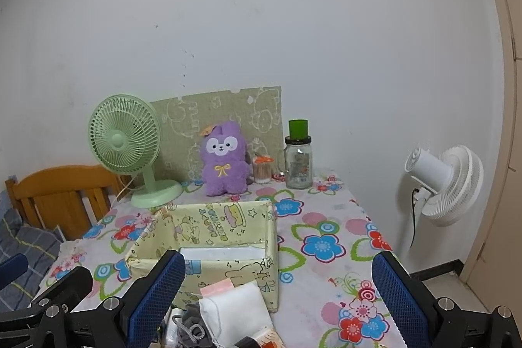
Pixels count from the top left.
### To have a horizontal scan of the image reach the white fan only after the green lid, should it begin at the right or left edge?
left

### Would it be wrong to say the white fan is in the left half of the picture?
yes

